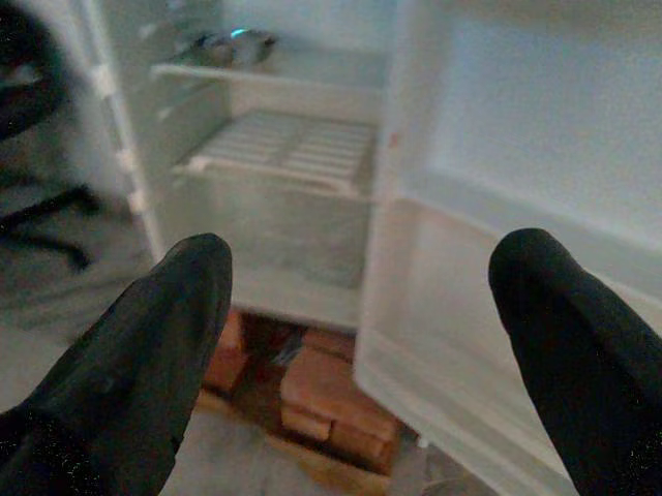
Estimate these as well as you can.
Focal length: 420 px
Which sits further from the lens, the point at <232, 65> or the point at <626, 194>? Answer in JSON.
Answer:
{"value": "point at <232, 65>"}
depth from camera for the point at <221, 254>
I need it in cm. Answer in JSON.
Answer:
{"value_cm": 9.6}
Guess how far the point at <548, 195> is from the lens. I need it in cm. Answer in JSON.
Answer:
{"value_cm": 39.4}
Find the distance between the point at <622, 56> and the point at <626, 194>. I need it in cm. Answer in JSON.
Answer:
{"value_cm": 11.3}
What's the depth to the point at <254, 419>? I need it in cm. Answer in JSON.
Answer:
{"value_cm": 82.6}
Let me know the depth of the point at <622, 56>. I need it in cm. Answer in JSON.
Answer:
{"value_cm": 31.4}
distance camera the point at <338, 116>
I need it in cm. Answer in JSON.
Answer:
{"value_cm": 87.0}
